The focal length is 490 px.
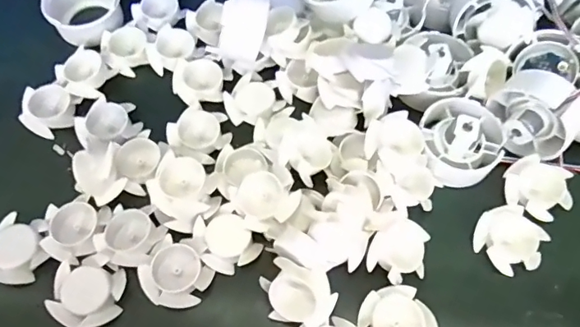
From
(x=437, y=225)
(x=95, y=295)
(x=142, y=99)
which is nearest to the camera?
(x=95, y=295)

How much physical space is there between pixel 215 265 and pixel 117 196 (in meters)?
0.075

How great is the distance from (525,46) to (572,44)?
28 millimetres

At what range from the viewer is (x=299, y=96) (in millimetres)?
339

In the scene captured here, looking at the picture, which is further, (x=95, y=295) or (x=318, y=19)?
(x=318, y=19)

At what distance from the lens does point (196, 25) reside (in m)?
0.366

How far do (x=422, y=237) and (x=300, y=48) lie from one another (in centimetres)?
15.2

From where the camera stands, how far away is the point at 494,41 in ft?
1.094

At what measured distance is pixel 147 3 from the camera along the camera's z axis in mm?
374

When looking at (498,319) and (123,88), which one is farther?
(123,88)

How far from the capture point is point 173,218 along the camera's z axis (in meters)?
0.296

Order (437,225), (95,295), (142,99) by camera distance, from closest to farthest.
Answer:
(95,295)
(437,225)
(142,99)

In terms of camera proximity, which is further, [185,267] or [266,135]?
[266,135]

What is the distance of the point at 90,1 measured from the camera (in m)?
0.383

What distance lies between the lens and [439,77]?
336 millimetres

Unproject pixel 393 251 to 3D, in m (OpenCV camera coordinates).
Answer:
(0.059, 0.051, 0.281)

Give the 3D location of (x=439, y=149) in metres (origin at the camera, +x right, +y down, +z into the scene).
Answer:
(0.098, -0.009, 0.317)

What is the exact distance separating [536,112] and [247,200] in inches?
7.32

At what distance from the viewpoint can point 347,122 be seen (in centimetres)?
31.9

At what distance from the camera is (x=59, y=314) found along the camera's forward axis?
26.6 cm

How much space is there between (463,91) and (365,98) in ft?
0.234

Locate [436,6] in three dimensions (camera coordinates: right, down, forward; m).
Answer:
(0.107, -0.114, 0.355)

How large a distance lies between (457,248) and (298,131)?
12.3 centimetres
